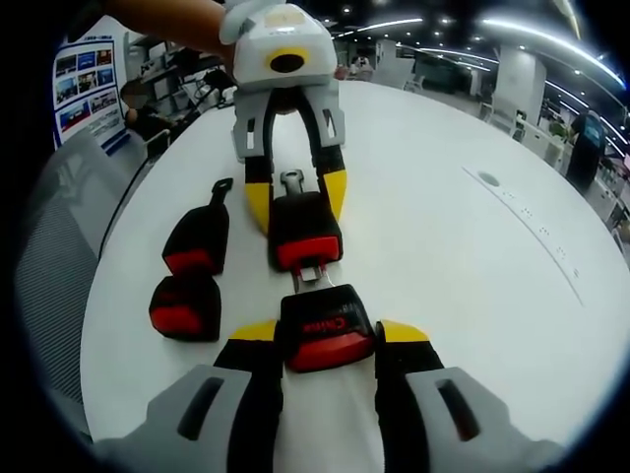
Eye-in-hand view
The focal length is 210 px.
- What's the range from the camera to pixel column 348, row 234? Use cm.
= 17.9
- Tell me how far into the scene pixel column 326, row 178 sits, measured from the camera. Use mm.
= 168
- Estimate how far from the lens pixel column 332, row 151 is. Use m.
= 0.165
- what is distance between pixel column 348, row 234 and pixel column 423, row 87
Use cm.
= 543.2
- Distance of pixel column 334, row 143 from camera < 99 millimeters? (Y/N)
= N
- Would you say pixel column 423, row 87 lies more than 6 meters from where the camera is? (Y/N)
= N
